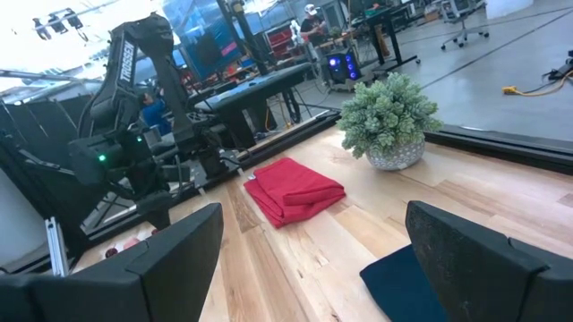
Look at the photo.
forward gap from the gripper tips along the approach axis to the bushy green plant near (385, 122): 0.30 m
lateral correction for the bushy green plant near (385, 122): right
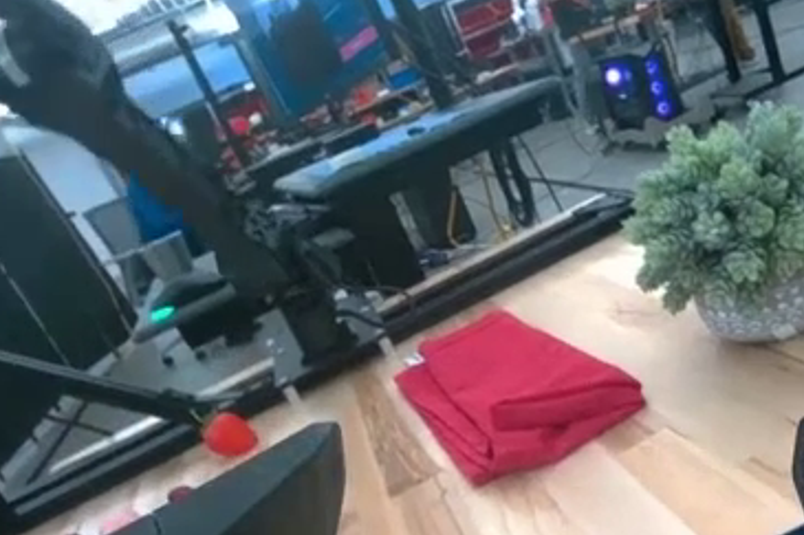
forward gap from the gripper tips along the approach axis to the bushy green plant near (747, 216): 0.30 m
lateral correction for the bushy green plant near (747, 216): right
